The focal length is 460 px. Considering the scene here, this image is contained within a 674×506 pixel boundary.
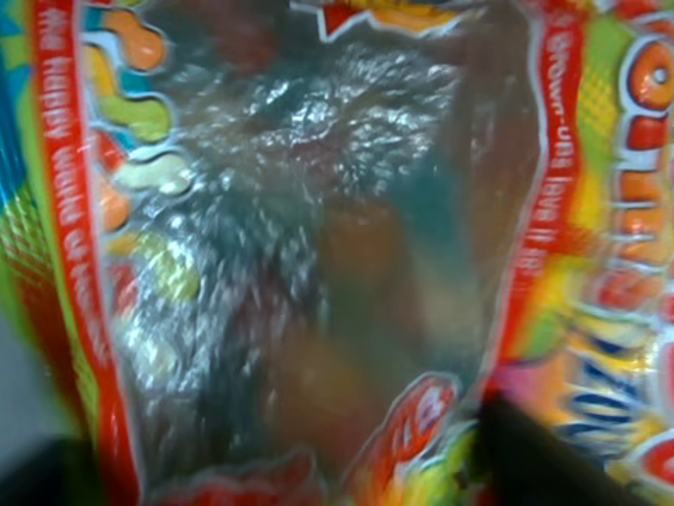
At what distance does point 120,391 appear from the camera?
0.074 metres

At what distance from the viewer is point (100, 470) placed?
0.072m

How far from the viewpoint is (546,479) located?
0.066m

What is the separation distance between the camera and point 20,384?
9.1 cm

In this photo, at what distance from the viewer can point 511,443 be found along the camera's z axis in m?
0.077

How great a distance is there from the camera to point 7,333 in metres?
0.090

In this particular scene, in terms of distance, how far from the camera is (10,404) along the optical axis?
0.091 m
